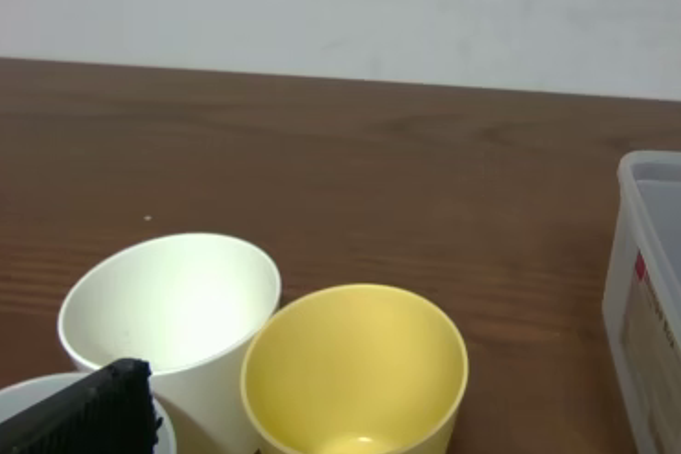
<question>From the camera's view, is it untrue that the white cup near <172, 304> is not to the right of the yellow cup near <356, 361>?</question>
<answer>no</answer>
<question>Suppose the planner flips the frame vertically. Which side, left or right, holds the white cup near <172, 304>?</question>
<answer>left</answer>
